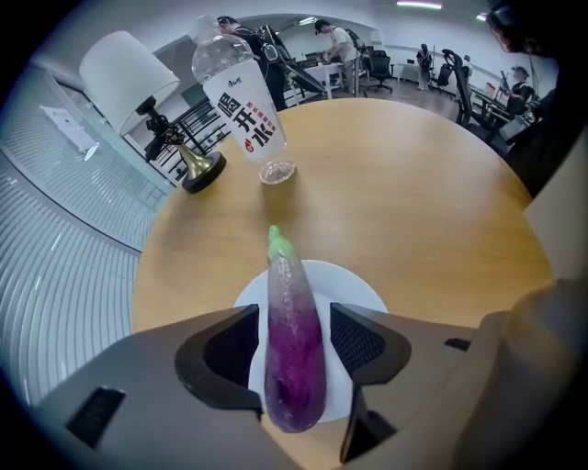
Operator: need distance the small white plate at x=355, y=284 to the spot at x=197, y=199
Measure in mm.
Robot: 331
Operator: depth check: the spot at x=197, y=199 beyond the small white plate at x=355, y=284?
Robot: yes
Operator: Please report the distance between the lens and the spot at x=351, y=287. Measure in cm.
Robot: 11.3
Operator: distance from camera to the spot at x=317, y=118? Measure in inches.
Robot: 11.6
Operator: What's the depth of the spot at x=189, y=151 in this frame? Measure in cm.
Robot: 24.7
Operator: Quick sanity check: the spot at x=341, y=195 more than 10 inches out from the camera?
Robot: no
